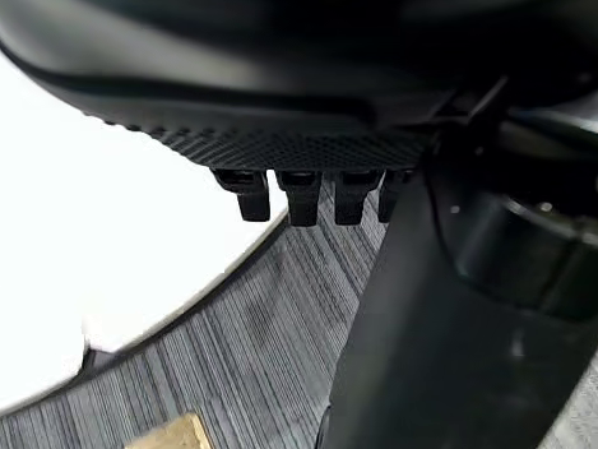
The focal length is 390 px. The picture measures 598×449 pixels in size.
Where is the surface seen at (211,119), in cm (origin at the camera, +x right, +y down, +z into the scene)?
(-1.5, -1.7, 6.9)

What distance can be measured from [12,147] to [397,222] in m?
0.356

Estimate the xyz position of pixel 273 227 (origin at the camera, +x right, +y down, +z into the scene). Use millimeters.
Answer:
(-18, 3, 282)

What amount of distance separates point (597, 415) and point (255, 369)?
1.718 feet

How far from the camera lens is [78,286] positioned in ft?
0.886

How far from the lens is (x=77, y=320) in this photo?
260 millimetres

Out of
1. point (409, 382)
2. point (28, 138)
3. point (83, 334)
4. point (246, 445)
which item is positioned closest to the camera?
point (409, 382)

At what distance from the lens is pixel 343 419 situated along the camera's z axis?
0.233ft

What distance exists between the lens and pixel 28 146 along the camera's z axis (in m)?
0.321

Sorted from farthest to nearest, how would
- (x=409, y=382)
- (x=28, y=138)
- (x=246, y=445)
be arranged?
1. (x=246, y=445)
2. (x=28, y=138)
3. (x=409, y=382)

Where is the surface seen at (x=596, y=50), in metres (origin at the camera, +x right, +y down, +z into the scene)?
(0.036, -0.021, 0.048)

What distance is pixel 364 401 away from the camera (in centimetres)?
6.5

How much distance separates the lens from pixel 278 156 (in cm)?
8.2

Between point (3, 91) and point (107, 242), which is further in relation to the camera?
point (3, 91)

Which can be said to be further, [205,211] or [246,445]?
[246,445]

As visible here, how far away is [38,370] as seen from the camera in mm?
247

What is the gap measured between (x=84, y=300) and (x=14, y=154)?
0.447 feet

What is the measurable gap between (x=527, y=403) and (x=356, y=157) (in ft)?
0.166

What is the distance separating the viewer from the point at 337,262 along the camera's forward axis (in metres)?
0.667

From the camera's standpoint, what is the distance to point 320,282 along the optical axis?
2.148 feet

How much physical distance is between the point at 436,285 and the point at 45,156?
13.51 inches

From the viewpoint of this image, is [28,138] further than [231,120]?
Yes
